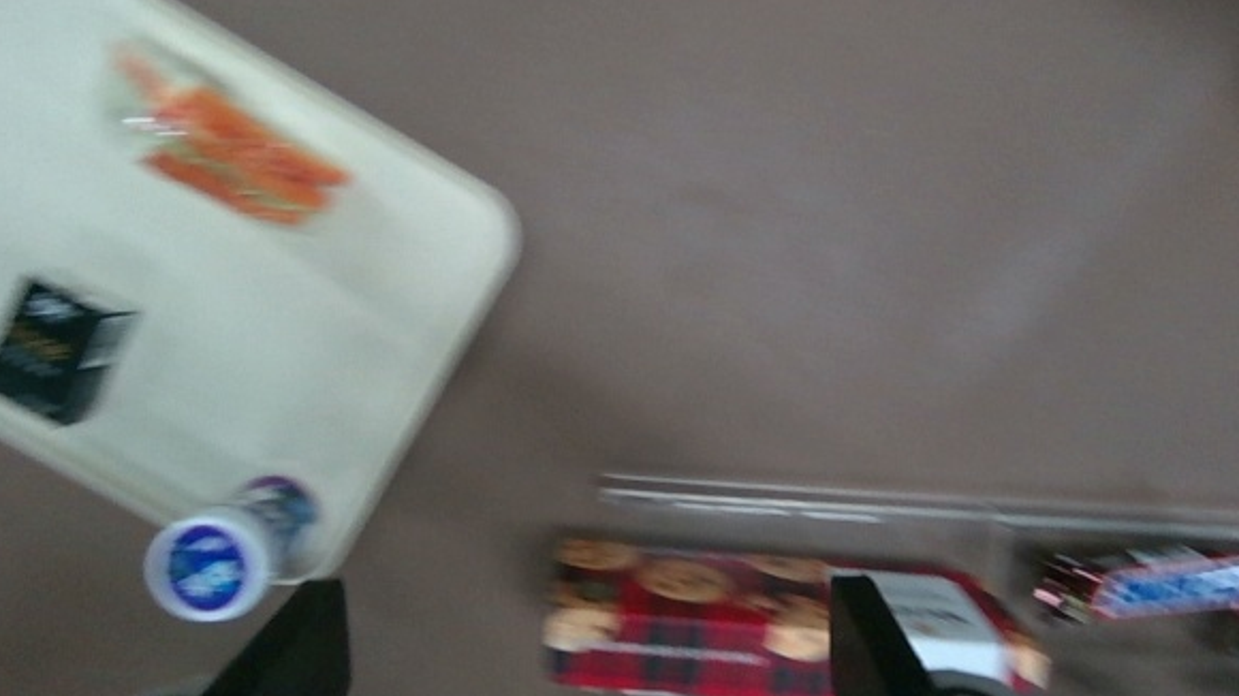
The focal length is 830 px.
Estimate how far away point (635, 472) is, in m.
0.49
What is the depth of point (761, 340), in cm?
49.2
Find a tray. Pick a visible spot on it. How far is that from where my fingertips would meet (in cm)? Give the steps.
Where the fingertips would meet: at (596, 584), depth ≈ 15.5 cm
Tray: at (289, 349), depth ≈ 48.3 cm
Forward = object depth − fingertip depth = 48.3 − 15.5 = 32.8 cm
Right of the fingertips ≈ -20.2 cm
Down from the fingertips ≈ -2.6 cm
Total distance = √(forward² + right² + down²) = √(32.8² + (-20.2)² + (-2.6)²) = 38.6 cm
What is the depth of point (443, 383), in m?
0.49
